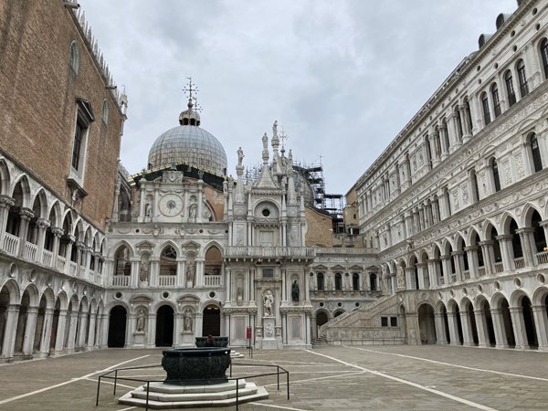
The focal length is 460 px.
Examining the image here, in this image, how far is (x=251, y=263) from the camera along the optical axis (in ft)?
116

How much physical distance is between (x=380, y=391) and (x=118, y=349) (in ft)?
86.0

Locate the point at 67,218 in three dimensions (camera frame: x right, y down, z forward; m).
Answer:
(-12.57, 0.80, 28.25)

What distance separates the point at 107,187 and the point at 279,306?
53.1 feet

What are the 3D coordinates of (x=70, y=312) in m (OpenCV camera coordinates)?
(-12.50, 6.60, 28.59)

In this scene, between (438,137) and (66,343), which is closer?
(66,343)

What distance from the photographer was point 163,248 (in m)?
36.3

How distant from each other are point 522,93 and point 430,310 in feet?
62.1

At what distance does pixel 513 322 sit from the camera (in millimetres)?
27016

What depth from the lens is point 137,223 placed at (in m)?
36.3

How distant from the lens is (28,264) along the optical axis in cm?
2225

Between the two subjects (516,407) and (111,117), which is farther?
(111,117)

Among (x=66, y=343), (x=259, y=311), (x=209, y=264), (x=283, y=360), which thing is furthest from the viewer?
(x=209, y=264)

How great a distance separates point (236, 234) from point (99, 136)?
489 inches

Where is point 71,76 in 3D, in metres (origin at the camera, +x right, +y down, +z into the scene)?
(-12.15, -7.76, 27.94)

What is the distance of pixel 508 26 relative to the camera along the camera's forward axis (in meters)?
28.1

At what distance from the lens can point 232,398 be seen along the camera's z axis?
10.5 meters

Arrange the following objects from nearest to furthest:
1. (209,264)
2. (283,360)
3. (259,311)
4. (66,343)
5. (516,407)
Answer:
(516,407) < (283,360) < (66,343) < (259,311) < (209,264)

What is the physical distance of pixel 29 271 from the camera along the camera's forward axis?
2269 centimetres

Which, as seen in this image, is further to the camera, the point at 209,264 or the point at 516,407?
the point at 209,264

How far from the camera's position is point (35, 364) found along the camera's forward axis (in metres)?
20.7

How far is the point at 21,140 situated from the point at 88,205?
1028cm

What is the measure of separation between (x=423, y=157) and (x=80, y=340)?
29.4m
